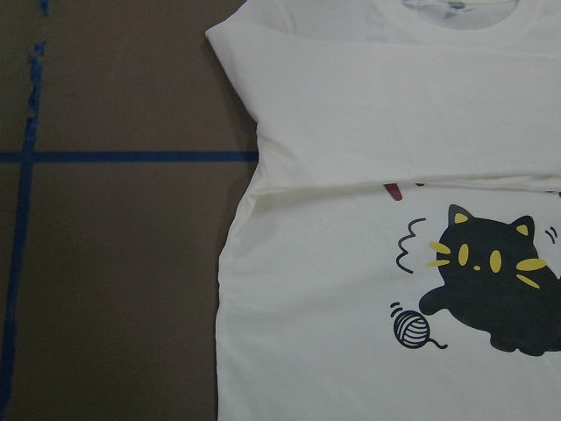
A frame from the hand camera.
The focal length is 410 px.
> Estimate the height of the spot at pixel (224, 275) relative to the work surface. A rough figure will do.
Roughly 0 cm.
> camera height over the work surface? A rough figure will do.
Roughly 34 cm.
